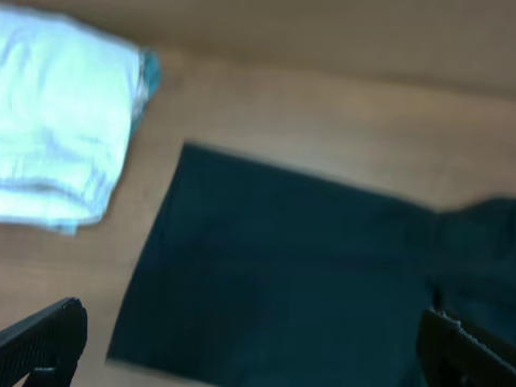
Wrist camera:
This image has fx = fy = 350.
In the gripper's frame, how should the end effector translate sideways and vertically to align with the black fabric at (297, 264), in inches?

right: 2.5 inches, down: 9.9 inches

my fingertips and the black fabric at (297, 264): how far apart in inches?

17.2 inches

